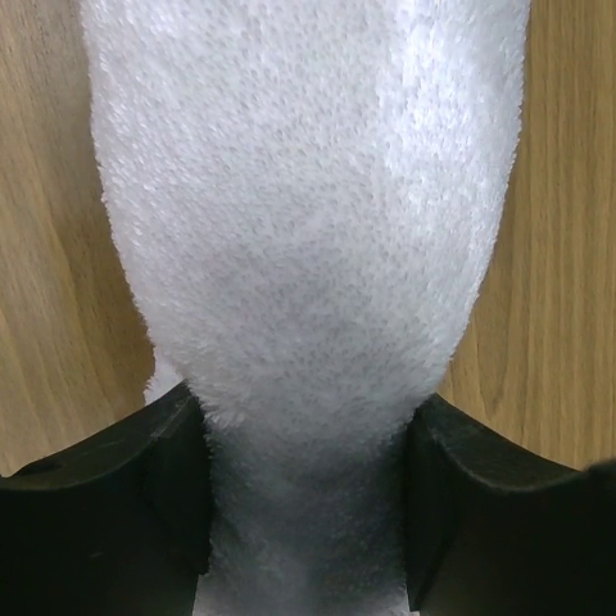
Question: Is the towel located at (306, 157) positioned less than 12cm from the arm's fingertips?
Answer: Yes

